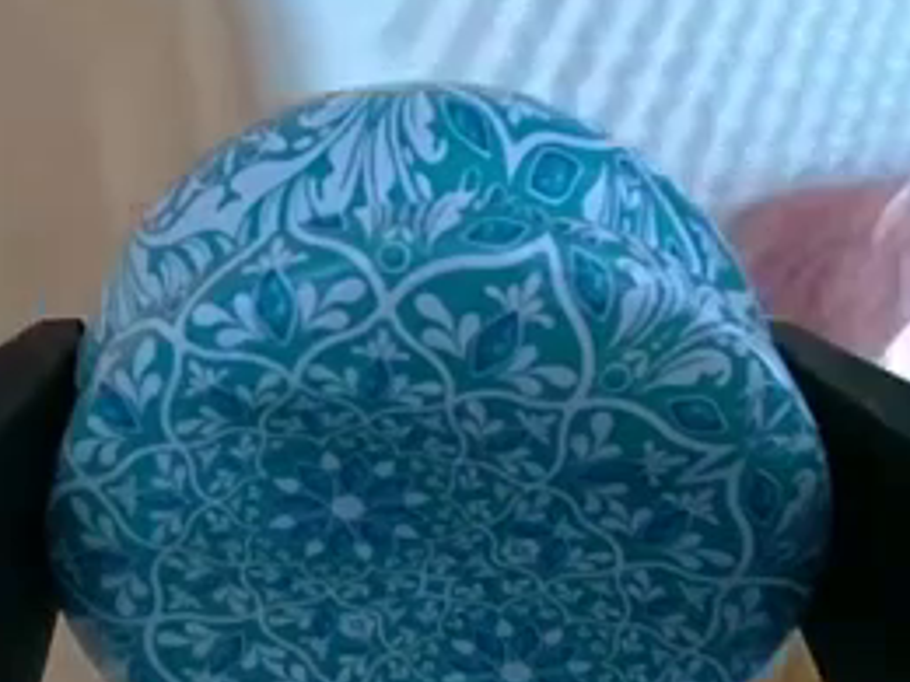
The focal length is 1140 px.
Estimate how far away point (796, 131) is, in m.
0.24
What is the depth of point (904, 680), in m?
0.08
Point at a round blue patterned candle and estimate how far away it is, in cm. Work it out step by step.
Position in the image: (439, 438)
Edge pixels: (74, 629), (750, 291)
Size in the image = √((750 - 74)² + (629 - 291)²) = 756 px
True size ≈ 5.7 cm
Depth = focal length · true size / size in the image = 1140 · 5.7 / 756 = 8.6 cm
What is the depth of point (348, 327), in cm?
7.6
